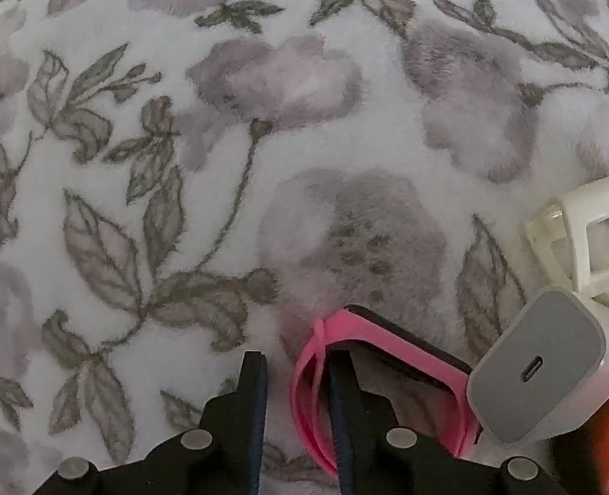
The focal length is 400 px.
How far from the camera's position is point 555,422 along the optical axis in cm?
7.9

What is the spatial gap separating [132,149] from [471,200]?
0.127 metres

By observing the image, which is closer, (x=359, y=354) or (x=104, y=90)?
(x=359, y=354)

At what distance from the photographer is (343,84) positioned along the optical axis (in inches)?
5.51

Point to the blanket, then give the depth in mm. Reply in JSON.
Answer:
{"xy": [100, 139], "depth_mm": 145}

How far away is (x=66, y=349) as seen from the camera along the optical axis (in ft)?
0.429

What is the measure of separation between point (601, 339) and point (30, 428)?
0.648 ft

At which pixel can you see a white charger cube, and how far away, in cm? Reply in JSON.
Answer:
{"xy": [536, 367], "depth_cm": 8.3}

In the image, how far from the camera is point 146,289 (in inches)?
5.22

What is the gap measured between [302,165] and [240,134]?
0.026 metres

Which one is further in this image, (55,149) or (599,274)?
(55,149)

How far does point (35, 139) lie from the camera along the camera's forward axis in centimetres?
14.9

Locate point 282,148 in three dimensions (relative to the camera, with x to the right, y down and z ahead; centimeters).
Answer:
(-0.8, -3.5, 13.8)

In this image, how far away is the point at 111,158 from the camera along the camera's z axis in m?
0.143

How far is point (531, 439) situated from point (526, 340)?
0.026m

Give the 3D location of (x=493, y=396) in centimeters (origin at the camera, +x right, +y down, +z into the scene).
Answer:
(5.0, 3.9, 9.2)

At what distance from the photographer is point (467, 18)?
0.142 metres

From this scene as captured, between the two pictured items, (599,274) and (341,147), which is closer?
(599,274)

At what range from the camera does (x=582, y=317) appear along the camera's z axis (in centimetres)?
7.6
